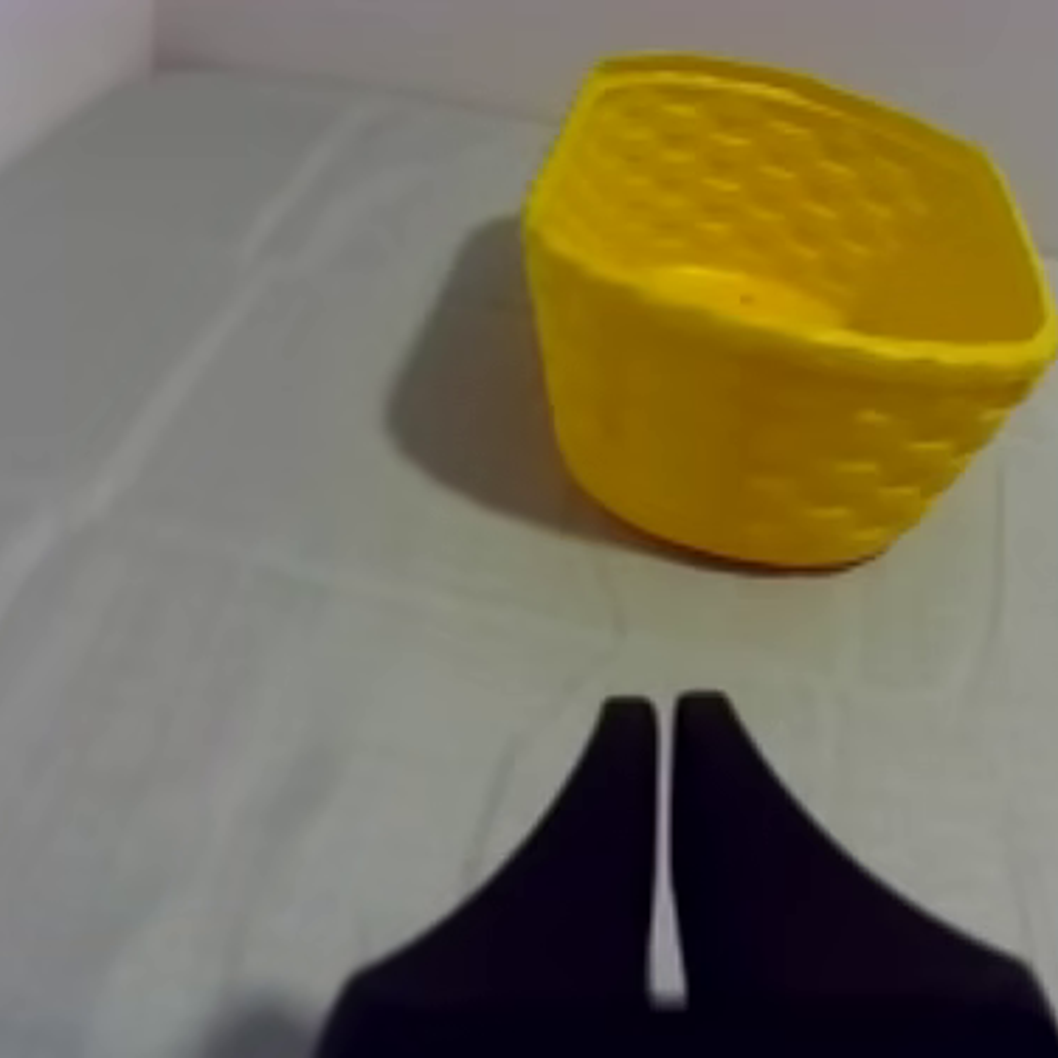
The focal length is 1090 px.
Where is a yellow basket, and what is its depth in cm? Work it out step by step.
Location: (778, 400)
Edge pixels: (524, 228), (1009, 410)
Span in pixels = sqrt((1009 - 524)**2 + (410 - 228)**2) = 518 px
Physical span ~ 16.5 cm
Depth = focal length * physical span / span in pixels = 1090 * 16.5 / 518 = 34.7 cm
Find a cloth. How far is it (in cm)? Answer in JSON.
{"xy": [187, 612], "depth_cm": 32.5}
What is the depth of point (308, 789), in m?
0.287
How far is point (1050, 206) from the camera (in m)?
0.674
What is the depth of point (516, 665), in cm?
33.7
